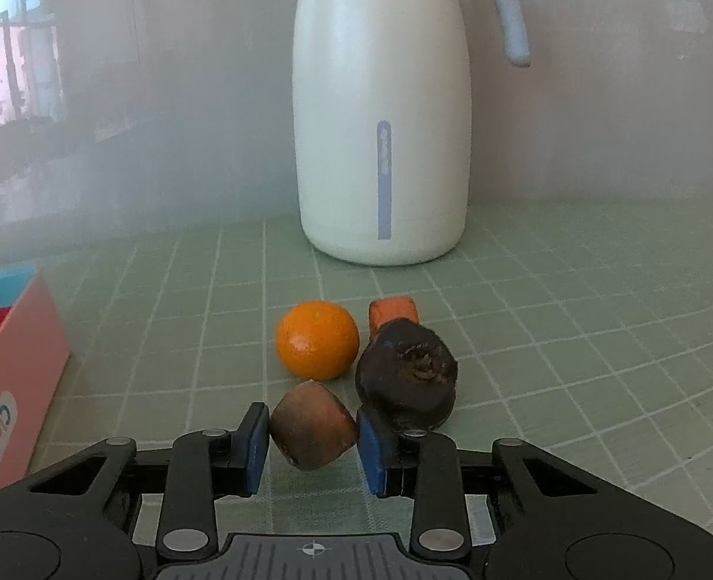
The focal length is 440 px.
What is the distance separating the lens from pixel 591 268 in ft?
0.984

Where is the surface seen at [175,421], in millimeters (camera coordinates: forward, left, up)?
(182, 82, -60)

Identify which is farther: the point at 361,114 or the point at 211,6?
the point at 211,6

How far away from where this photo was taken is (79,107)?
313 millimetres

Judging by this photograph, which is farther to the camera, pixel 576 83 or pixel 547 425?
pixel 576 83

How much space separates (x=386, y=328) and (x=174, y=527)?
138mm

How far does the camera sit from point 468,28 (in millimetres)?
337

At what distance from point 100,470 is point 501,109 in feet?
1.376

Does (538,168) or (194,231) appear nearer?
(194,231)

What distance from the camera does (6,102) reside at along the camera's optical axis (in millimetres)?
290

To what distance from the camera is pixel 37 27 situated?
264 mm

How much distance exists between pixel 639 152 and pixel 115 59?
1.840 feet

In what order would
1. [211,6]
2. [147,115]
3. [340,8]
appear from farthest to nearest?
[147,115] > [211,6] > [340,8]

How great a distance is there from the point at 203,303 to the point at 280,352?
9.8 centimetres

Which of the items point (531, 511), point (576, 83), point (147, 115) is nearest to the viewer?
point (531, 511)

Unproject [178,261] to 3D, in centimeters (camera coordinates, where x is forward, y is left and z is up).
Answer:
(32.2, 13.9, 2.3)

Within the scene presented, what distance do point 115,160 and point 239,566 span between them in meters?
0.392

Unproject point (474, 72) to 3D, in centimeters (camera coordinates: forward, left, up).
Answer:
(35.9, -11.3, 20.1)

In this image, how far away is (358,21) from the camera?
226mm

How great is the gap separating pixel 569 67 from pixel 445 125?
8.93 inches

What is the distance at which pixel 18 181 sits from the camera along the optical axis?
330mm

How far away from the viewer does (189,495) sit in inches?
2.73

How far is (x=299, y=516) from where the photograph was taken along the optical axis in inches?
5.64
